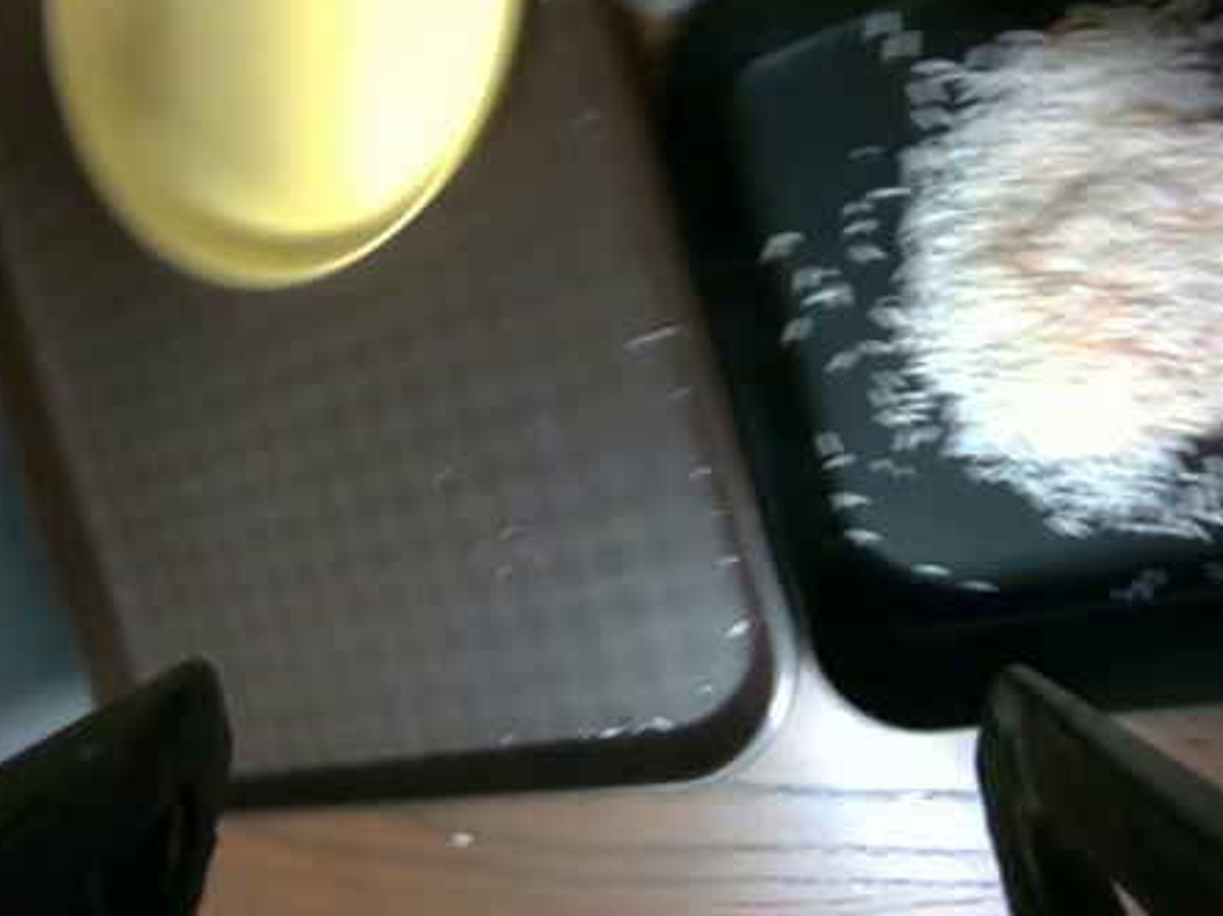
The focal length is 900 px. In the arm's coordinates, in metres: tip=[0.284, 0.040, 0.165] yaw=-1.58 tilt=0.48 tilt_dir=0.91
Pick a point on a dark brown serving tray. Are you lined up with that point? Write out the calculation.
Dark brown serving tray: at (388, 482)
Going straight down, the gripper lands at: (831, 457)
Error right in the image ≈ -0.151 m
Error up in the image ≈ -0.021 m
Image right, in the arm's axes = (cos(yaw), sin(yaw)) = (cos(-1.58), sin(-1.58)) = (-0.009, -1.000)
Image up, in the arm's axes = (-sin(yaw), cos(yaw)) = (1.000, -0.009)
Move = error right × image right + error up × image up = -0.151 × (-0.009, -1.000) + (-0.021) × (1.000, -0.009) = (-0.020, 0.151) m
New position = tip + move = (0.284, 0.040) + (-0.020, 0.151) = (0.264, 0.191) m
Distance to move = √((-0.020)² + 0.151²) = 0.152 m
Lined up (within 0.02 m)? 0.152 ≥ 0.02, so no
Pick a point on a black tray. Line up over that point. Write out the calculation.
Black tray: at (787, 131)
Going straight down, the gripper lands at: (831, 457)
Error right in the image ≈ -0.015 m
Error up in the image ≈ 0.090 m
Image right, in the arm's axes = (cos(yaw), sin(yaw)) = (cos(-1.58), sin(-1.58)) = (-0.009, -1.000)
Image up, in the arm's axes = (-sin(yaw), cos(yaw)) = (1.000, -0.009)
Move = error right × image right + error up × image up = -0.015 × (-0.009, -1.000) + 0.090 × (1.000, -0.009) = (0.090, 0.014) m
New position = tip + move = (0.284, 0.040) + (0.090, 0.014) = (0.374, 0.054) m
Distance to move = √(0.090² + 0.014²) = 0.091 m
Already lined up (within 0.02 m)? 0.091 ≥ 0.02, so no
